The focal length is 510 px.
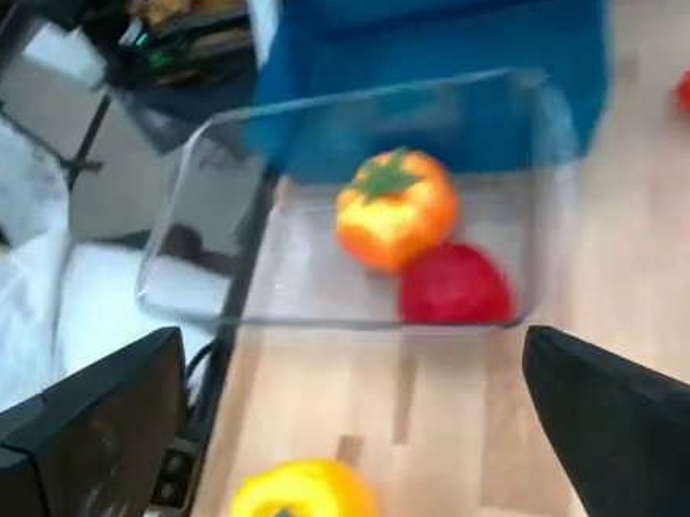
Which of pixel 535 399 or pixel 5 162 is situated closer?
pixel 535 399

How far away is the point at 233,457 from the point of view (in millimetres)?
348

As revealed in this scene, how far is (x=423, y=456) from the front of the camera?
12.12 inches

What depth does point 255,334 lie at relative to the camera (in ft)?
1.28

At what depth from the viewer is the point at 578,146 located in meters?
0.36

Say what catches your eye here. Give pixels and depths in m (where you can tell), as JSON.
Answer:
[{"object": "clear bin", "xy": [538, 150]}, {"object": "orange pepper", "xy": [393, 209], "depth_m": 0.319}]

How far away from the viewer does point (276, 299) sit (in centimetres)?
39.6

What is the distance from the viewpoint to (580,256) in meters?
0.33

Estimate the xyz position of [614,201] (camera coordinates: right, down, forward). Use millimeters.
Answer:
(173, -37, 343)

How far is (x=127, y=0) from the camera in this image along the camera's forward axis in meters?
0.55

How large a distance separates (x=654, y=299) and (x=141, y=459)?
308 mm

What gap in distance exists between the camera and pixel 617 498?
81 mm

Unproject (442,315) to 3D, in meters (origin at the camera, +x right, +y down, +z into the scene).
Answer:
(0.051, 0.031, 0.279)

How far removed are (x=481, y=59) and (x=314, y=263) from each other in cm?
22.4

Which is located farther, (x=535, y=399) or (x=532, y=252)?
(x=532, y=252)

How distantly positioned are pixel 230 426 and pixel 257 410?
0.02 metres

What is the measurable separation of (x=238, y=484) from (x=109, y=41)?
0.50 m

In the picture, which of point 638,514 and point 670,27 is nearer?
point 638,514
